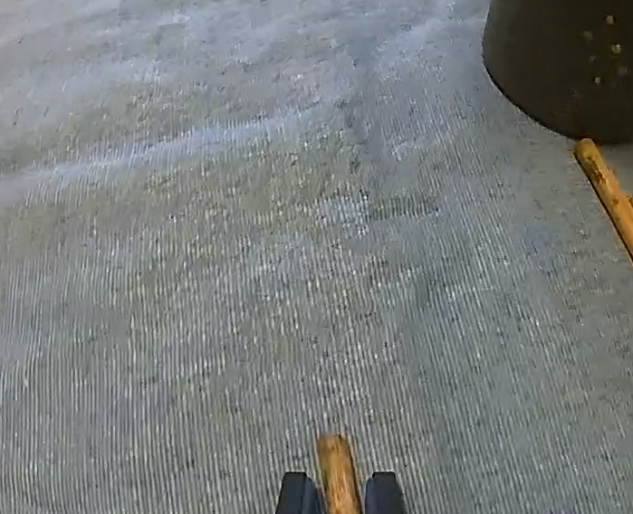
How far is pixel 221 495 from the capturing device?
0.404ft

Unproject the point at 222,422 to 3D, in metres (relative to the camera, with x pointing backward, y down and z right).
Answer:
(-0.132, 0.040, -0.024)

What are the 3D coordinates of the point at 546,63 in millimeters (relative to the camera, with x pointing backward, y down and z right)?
(-161, -65, 72)

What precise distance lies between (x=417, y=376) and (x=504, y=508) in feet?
0.130

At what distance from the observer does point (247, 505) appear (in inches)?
4.79

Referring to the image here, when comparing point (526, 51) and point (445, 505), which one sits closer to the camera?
point (445, 505)

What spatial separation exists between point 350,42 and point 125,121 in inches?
3.45

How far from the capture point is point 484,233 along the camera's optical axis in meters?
0.156

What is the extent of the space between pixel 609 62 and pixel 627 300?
0.073 m

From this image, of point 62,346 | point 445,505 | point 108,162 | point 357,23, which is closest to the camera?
point 445,505

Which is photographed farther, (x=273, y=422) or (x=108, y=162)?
(x=108, y=162)

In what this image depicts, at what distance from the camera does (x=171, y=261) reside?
15.7cm

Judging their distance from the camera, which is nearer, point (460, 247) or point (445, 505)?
point (445, 505)

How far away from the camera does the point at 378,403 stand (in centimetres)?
13.3

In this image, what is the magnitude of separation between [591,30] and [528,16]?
0.073ft

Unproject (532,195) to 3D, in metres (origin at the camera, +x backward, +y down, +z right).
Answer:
(-0.163, -0.021, 0.066)

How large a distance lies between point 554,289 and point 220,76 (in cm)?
13.6

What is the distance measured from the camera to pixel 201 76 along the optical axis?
7.78 inches

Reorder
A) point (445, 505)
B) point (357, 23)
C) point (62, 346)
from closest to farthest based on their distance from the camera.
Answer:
point (445, 505)
point (62, 346)
point (357, 23)

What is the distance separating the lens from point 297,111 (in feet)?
0.605

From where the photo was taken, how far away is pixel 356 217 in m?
0.161

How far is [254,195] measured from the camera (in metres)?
0.167

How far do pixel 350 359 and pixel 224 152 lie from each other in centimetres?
8.1
